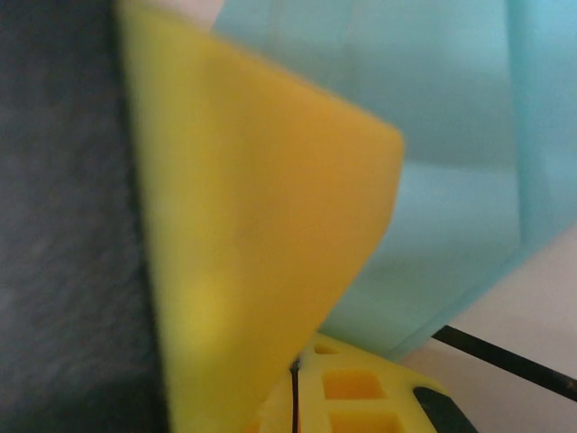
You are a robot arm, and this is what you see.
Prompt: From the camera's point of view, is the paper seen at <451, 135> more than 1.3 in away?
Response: Yes.

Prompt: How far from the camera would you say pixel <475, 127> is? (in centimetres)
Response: Looks like 6.6 cm.

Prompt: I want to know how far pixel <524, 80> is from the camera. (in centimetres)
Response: Around 6.1 cm.

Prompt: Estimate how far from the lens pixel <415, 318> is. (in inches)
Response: Its depth is about 2.9 in.

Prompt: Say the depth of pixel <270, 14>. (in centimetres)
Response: It's roughly 8.8 cm from the lens.

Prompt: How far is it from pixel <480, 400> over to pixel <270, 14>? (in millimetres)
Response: About 99 mm apart.

